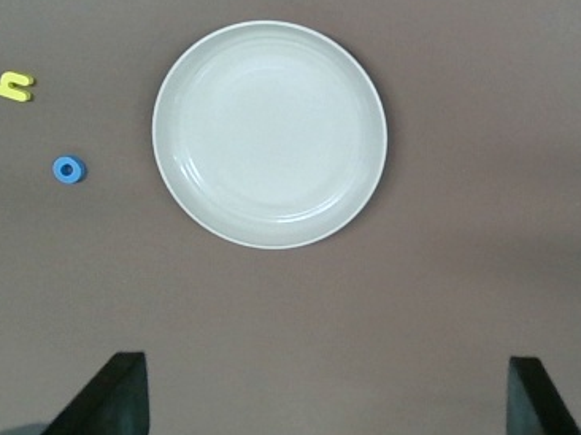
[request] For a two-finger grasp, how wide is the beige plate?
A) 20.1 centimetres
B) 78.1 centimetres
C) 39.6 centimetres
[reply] A
